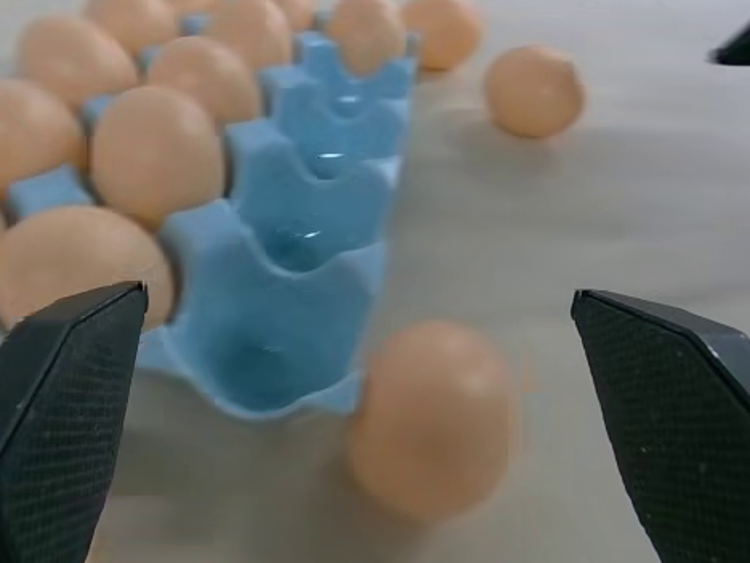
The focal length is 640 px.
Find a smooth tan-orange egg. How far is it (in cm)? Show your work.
Position in the image: (536, 95)
Edges: (484, 92), (585, 92)
Span in pixels = 585 - 484 = 101 px
Actual span ≈ 4.3 cm
Depth = focal length × actual span / span in pixels = 640 × 4.3 / 101 = 27.2 cm
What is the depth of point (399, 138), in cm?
22.7
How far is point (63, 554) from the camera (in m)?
0.070
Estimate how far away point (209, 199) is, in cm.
18.9
